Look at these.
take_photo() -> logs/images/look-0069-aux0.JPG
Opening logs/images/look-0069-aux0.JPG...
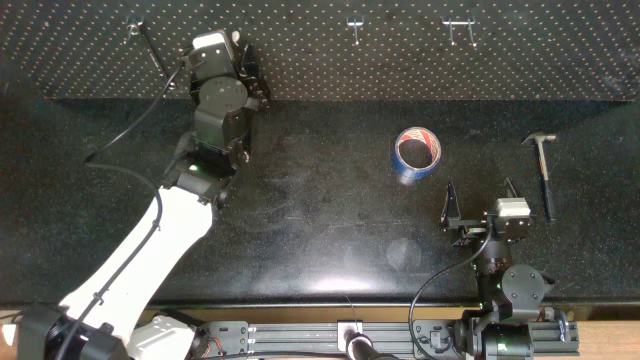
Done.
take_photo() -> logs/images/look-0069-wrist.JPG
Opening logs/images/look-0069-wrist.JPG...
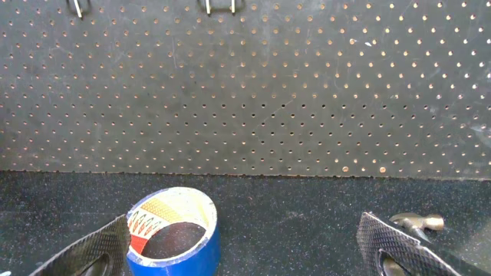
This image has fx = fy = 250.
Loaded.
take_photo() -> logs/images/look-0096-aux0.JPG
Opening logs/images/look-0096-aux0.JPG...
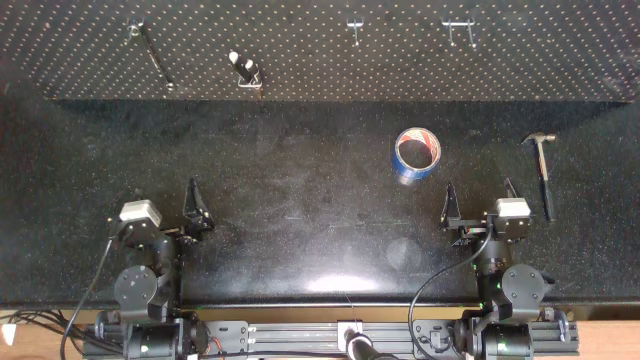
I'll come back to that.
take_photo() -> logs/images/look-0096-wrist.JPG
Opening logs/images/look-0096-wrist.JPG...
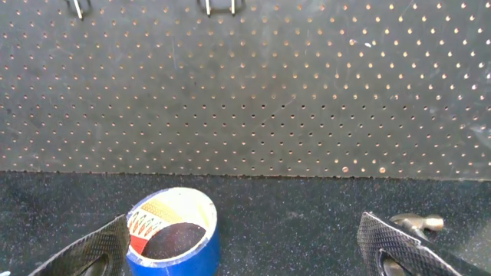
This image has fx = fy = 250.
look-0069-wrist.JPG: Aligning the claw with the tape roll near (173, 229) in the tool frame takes 3.3 in to the left and 5.9 in down.
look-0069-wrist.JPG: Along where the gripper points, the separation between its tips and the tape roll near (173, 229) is 5.0 in.
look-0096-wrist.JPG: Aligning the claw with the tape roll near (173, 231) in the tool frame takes 3.3 in to the left and 6.0 in down.
